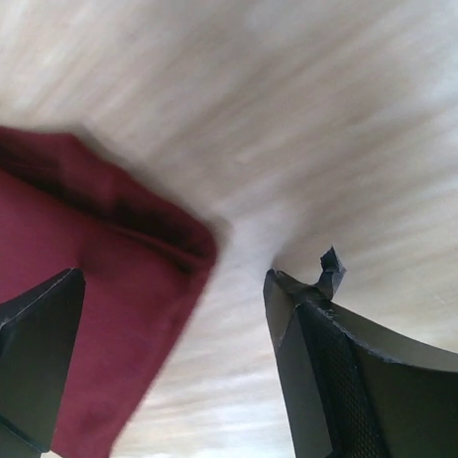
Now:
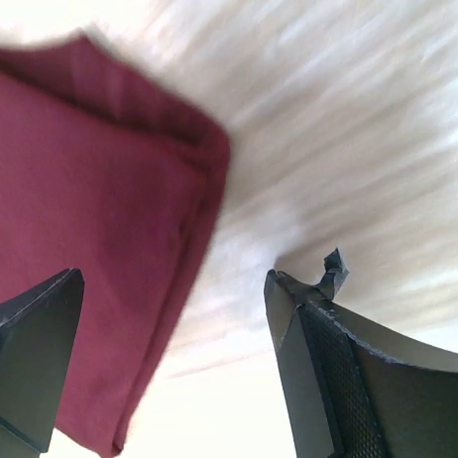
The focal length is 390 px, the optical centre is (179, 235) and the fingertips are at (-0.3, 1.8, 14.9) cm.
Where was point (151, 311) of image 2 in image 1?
[139, 374]
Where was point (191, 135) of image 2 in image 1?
[178, 235]
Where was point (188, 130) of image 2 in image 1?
[175, 230]
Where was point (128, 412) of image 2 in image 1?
[115, 439]
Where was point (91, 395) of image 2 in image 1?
[82, 426]
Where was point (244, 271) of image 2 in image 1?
[220, 329]
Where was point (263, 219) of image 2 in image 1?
[236, 290]
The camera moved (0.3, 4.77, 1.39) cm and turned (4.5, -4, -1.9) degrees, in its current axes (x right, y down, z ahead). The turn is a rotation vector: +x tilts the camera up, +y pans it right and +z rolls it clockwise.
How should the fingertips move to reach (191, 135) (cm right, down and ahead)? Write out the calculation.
In image 1: (178, 235)
Lens distortion: small
Corrected for the turn = (178, 235) rotated by (-4.5, 4, 1.9) degrees = (205, 266)
Parallax in y = 266 − 135 = 131 px
Pixels from centre = 266 − 235 = 31 px
Depth = (focal length × move down − pixels from centre × move ahead) ÷ parallax = (390 × 4.77 − 31 × 1.39) ÷ 131 = (1860.3 − 43.09) ÷ 131 = 1817.21 ÷ 131 = 13.9 cm
Right of the camera = (x − centre x) × depth ÷ focal length = (191 − 179) × 13.9 ÷ 390 = 0.4 cm
Down from the camera = (y − centre y) × depth ÷ focal length = (135 − 235) × 13.9 ÷ 390 = -3.6 cm
Offset = (right, down, depth) − fingertips = (0.4, -3.6, 13.9) − (-0.3, 1.8, 14.9) = (0.7, -5.4, -1.0) cm
Would closing now pinch that exact spot? no
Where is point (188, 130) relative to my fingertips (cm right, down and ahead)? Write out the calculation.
In image 1: (175, 230)
Lens distortion: small
Corrected for the turn = (175, 230) rotated by (-4.5, 4, 1.9) degrees = (202, 261)
Parallax in y = 261 − 130 = 131 px
Pixels from centre = 261 − 235 = 26 px
Depth = (focal length × move down − pixels from centre × move ahead) ÷ parallax = (390 × 4.77 − 26 × 1.39) ÷ 131 = (1860.3 − 36.14) ÷ 131 = 1824.16 ÷ 131 = 13.9 cm
Right of the camera = (x − centre x) × depth ÷ focal length = (188 − 179) × 13.9 ÷ 390 = 0.3 cm
Down from the camera = (y − centre y) × depth ÷ focal length = (130 − 235) × 13.9 ÷ 390 = -3.7 cm
Offset = (right, down, depth) − fingertips = (0.3, -3.7, 13.9) − (-0.3, 1.8, 14.9) = (0.6, -5.5, -1.0) cm
Would closing now pinch that exact spot? no
